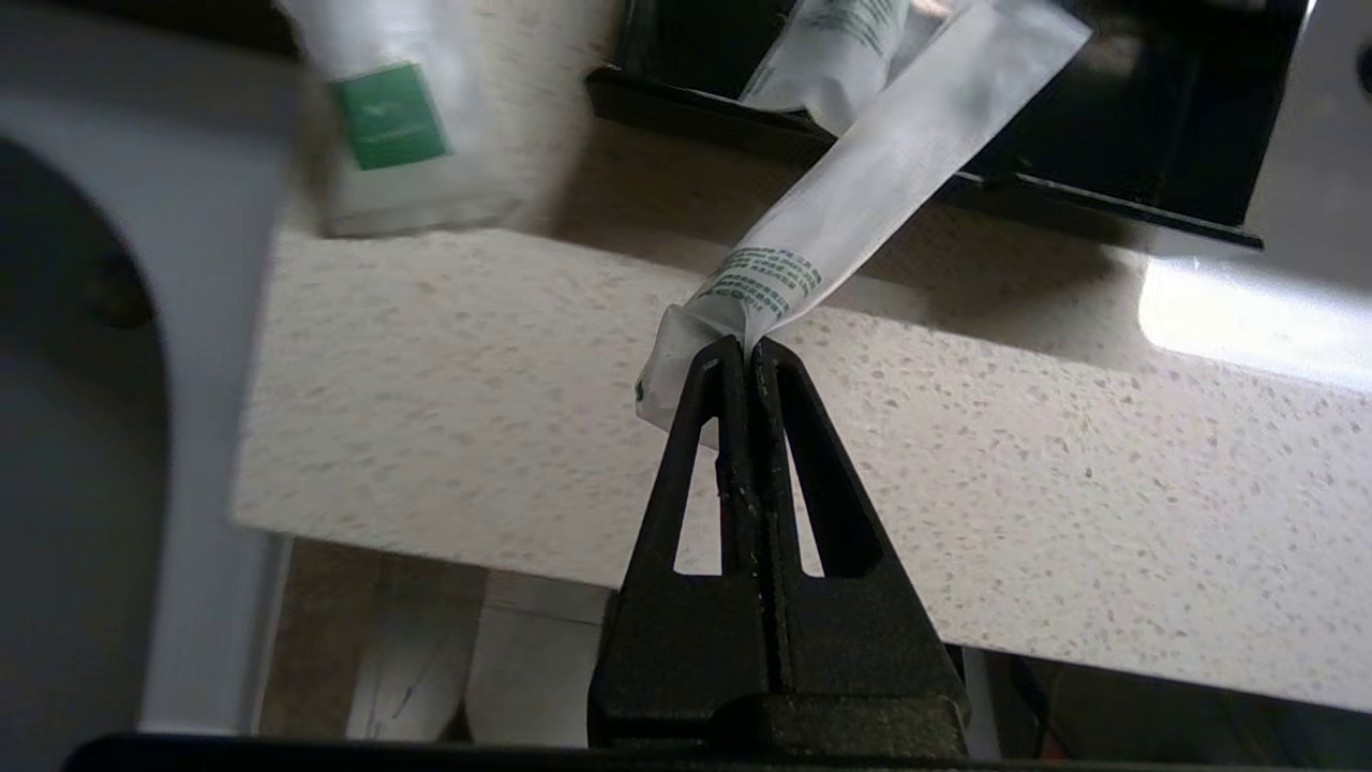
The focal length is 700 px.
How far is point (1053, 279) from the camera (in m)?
0.265
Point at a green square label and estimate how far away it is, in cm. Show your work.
Position in the image: (383, 98)
Edge pixels: (347, 132), (430, 104)
Size in the image = √((430 − 347)² + (132 − 104)²) = 88 px
Real size ≈ 2.6 cm
Distance from the camera = focal length × real size / size in the image = 700 × 2.6 / 88 = 20.7 cm
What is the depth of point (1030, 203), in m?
0.224
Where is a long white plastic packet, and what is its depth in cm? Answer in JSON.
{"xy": [811, 218], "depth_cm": 13.6}
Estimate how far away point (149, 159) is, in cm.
44.8
